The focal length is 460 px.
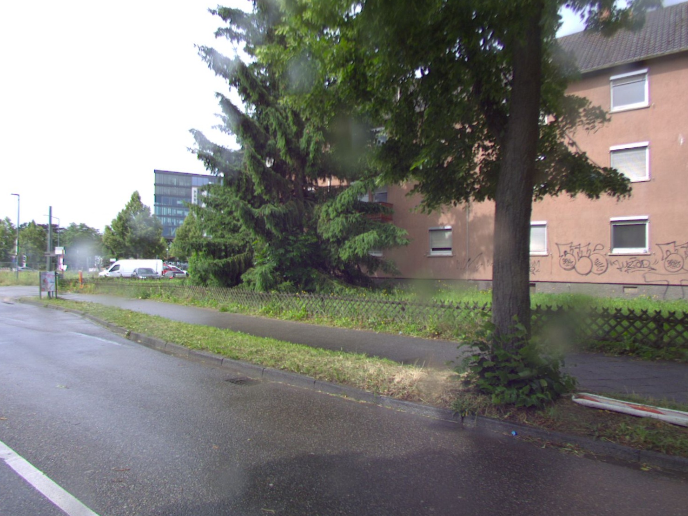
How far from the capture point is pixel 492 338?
8927mm

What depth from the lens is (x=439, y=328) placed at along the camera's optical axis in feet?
31.2

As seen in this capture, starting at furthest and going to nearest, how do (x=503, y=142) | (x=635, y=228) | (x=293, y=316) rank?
(x=635, y=228) → (x=293, y=316) → (x=503, y=142)

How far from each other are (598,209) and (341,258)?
1058cm

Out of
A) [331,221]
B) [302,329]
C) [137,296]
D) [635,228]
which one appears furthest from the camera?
[635,228]

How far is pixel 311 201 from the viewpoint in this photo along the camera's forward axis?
2081 centimetres

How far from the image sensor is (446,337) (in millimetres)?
9302

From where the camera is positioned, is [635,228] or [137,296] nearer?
[137,296]

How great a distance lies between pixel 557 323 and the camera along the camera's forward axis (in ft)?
29.5

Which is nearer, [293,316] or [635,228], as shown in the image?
[293,316]

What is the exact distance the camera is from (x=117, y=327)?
35.5ft

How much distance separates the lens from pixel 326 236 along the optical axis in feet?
56.7

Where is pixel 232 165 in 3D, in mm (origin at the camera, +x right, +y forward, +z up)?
(-4695, 19074, 3751)

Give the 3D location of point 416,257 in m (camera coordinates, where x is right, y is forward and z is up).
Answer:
(3.66, 24.22, 0.02)

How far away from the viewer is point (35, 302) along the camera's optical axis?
19.2 m

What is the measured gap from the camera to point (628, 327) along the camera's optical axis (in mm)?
7919

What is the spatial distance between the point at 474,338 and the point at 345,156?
4624 mm

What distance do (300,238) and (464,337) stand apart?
12.3 m

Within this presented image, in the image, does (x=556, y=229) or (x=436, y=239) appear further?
(x=436, y=239)

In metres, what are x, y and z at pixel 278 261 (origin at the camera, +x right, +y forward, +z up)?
(-2.50, 17.47, -0.13)

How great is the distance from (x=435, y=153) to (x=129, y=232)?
264 feet

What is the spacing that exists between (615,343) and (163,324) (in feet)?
32.7

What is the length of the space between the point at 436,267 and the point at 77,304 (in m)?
16.4
